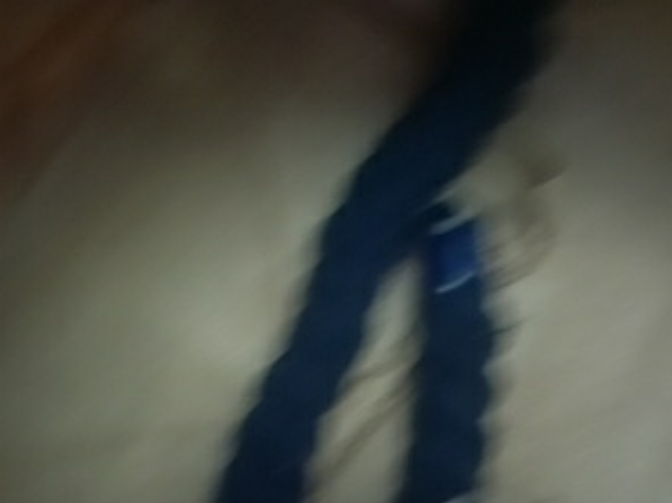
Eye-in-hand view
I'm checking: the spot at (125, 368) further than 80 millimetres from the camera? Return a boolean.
True
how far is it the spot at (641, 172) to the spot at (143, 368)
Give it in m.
0.114
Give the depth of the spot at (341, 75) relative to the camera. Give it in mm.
166
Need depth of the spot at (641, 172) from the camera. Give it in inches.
6.5
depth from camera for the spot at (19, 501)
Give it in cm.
15.2
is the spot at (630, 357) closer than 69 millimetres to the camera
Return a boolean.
False
